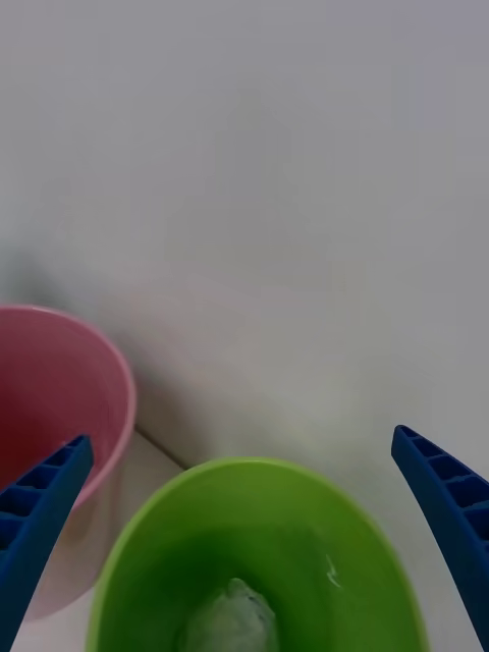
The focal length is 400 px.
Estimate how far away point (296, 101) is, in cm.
22.1
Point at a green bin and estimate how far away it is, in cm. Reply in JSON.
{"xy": [254, 550], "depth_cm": 31.2}
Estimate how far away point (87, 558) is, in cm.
29.4
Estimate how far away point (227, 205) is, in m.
0.279
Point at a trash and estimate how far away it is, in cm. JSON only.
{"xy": [237, 617], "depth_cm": 32.2}
